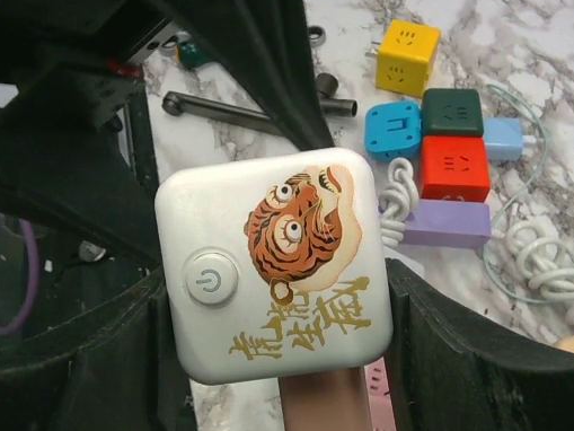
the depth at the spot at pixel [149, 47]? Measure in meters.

0.188 meters or so.

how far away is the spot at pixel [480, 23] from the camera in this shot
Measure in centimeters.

Roughly 57.5 centimeters.

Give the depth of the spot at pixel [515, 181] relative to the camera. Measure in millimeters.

About 456 millimeters from the camera.

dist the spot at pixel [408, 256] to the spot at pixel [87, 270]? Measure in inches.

Somewhere around 12.9 inches.

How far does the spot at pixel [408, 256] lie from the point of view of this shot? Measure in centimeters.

That's 43.1 centimeters.

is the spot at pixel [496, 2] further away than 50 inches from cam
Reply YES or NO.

NO

